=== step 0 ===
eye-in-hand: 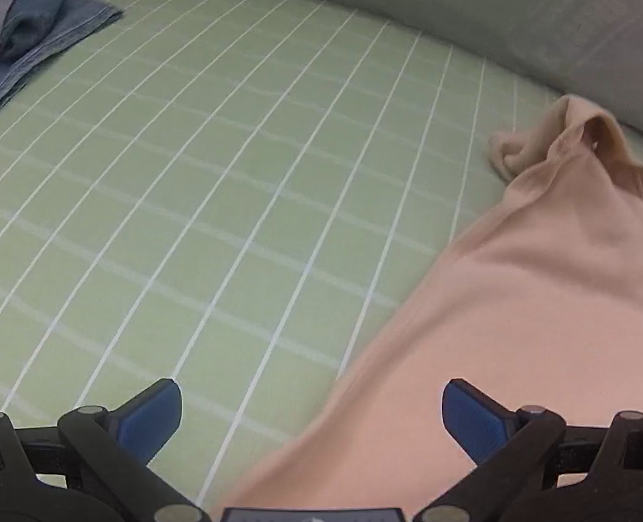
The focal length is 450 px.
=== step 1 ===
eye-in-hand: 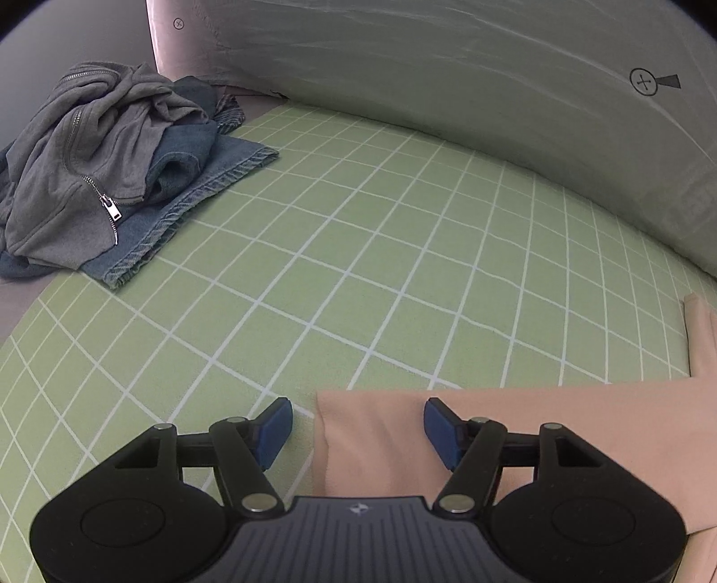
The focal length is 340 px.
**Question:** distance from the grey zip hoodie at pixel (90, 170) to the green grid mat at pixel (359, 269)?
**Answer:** 27 cm

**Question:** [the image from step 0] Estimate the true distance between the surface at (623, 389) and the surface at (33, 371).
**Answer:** 36 cm

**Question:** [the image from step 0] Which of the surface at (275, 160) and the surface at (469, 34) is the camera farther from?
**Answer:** The surface at (469, 34)

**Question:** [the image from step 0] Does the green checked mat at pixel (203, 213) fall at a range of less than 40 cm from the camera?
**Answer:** Yes

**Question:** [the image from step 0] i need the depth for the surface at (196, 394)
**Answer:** 21 cm

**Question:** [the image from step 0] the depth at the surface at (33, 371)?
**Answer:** 20 cm

